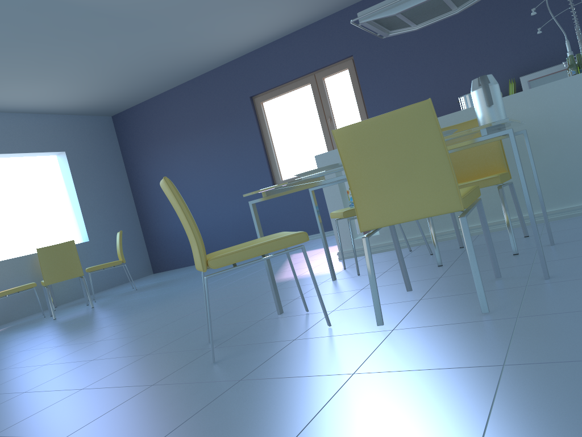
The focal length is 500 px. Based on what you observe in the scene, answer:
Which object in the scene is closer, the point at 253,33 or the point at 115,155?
the point at 253,33

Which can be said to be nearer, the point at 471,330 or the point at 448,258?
the point at 471,330

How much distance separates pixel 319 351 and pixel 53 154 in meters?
6.34

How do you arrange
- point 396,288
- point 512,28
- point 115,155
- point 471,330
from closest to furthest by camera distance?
point 471,330, point 396,288, point 512,28, point 115,155

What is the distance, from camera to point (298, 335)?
6.30 feet

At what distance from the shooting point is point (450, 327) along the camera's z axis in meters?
1.55

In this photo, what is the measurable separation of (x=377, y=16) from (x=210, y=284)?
99.8 inches

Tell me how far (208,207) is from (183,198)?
1.51 ft

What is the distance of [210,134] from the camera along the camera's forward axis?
688 centimetres

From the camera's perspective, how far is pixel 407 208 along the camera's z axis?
168cm

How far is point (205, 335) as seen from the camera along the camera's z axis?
2.35 metres

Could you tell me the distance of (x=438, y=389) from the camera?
44.8 inches

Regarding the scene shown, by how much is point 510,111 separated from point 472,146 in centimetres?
82

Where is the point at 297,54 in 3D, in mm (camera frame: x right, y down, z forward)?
(79, -1979, 6084)

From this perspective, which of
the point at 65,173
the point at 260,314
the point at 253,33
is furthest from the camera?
the point at 65,173

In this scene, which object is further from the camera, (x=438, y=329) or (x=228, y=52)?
(x=228, y=52)

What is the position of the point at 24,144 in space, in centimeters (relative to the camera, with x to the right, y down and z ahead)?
(-339, -94, 640)

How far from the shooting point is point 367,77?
5715 mm

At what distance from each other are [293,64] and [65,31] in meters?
2.62

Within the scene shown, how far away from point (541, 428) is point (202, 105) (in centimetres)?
651

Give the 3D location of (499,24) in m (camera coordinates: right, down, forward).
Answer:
(2.06, -1.92, 4.99)

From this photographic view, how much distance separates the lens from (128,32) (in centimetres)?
488

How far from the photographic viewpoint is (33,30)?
434cm
